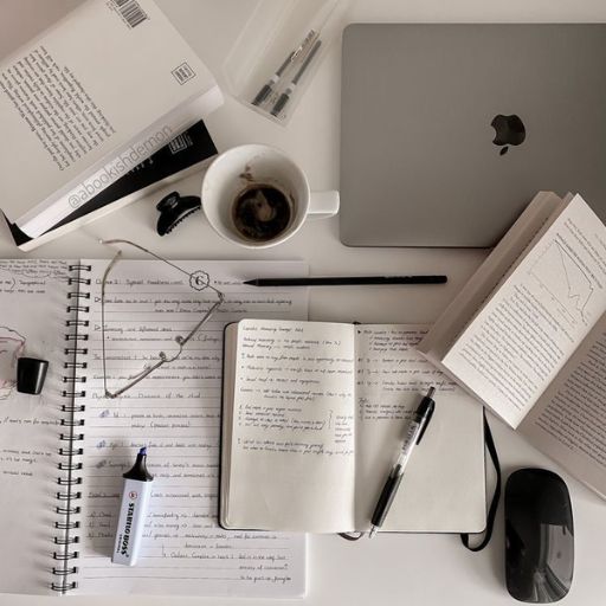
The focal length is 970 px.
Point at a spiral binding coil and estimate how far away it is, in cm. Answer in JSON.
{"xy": [70, 434], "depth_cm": 84.2}
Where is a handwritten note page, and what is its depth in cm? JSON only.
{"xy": [175, 433], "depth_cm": 84.2}
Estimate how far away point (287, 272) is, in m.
0.86
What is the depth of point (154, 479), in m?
0.84
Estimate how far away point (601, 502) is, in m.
0.84
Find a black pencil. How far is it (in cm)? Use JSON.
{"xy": [347, 281], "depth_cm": 85.3}
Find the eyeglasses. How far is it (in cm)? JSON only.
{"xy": [180, 340], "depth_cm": 85.3}
